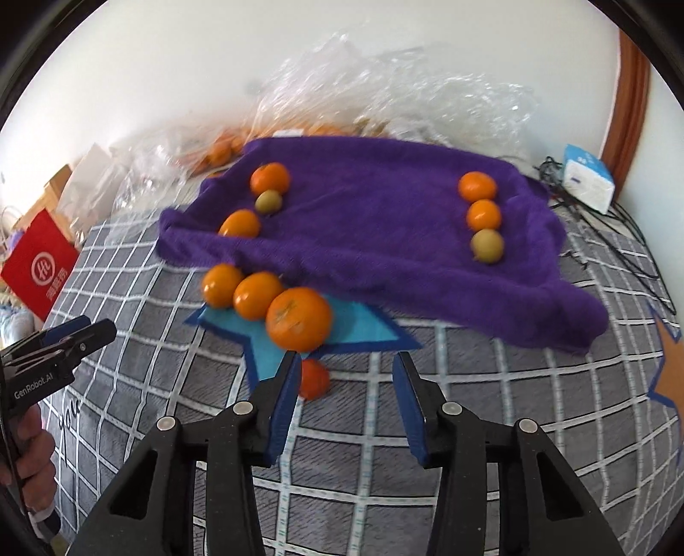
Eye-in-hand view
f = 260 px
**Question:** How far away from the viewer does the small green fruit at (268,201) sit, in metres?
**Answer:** Maybe 0.236 metres.

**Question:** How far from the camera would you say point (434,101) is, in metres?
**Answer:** Roughly 0.288 metres from the viewpoint.

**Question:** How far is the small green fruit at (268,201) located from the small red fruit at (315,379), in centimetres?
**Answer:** I get 17.6 centimetres.

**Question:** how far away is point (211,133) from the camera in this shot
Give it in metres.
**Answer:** Depth: 0.332 metres.

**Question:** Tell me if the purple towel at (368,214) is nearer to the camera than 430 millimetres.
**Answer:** Yes.

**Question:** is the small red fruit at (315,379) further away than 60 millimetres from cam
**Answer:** Yes.

